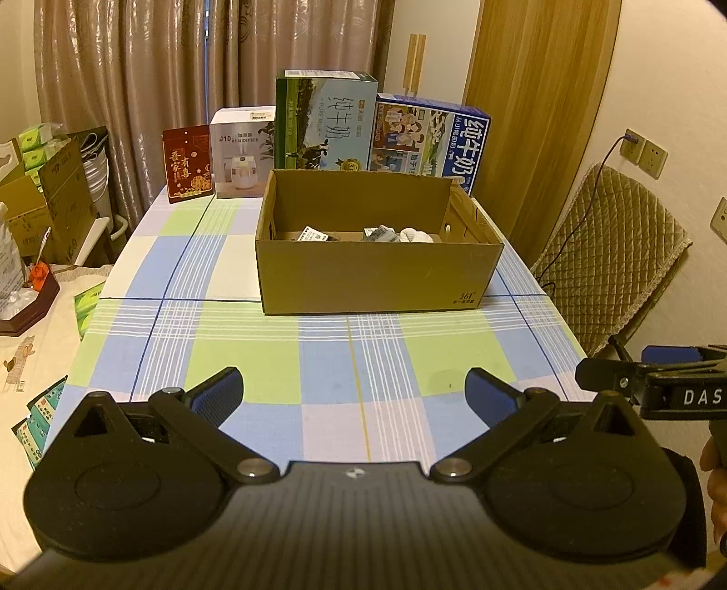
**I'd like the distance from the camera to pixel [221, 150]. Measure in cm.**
About 63.2cm from the camera.

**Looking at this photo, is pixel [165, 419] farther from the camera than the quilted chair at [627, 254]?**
Nope.

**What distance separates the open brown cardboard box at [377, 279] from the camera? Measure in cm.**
About 45.6cm.

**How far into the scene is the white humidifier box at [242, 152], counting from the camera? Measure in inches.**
Its depth is about 25.4in.

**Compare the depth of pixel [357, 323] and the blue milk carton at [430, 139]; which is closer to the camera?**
I'd say pixel [357, 323].

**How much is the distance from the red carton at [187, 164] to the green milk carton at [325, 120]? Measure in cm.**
It comes to 31.1cm.

